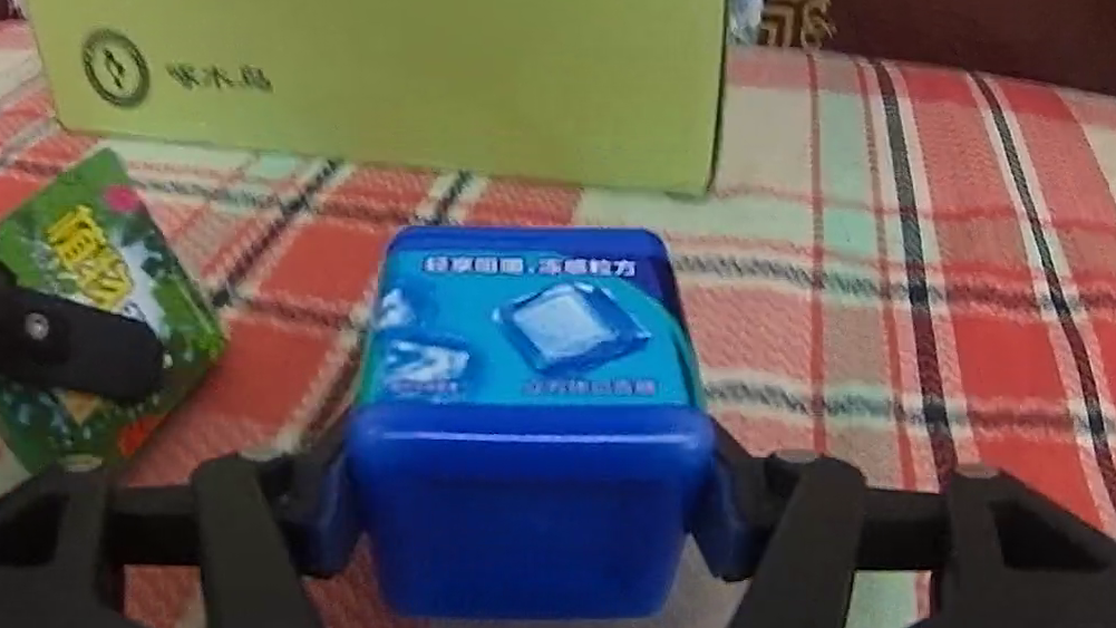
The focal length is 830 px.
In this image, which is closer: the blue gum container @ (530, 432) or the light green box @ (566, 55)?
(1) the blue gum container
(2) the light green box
(1) the blue gum container
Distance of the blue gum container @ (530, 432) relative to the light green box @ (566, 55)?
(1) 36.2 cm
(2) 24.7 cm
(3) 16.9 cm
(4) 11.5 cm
(3) 16.9 cm
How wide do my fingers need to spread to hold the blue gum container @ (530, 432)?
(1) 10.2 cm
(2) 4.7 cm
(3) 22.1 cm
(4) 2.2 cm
(2) 4.7 cm
